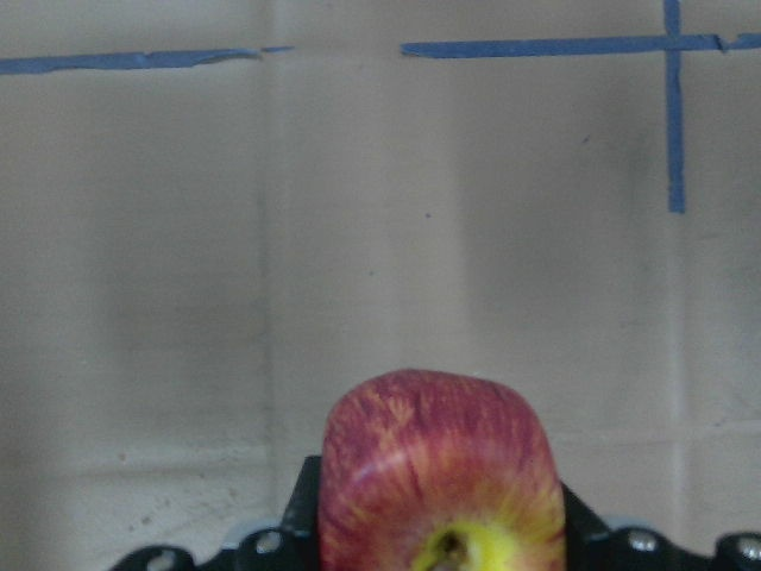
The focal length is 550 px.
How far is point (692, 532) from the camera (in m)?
0.36
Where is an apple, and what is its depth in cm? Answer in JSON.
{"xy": [440, 481], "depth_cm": 10.8}
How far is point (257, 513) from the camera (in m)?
0.34
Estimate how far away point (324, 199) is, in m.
0.34
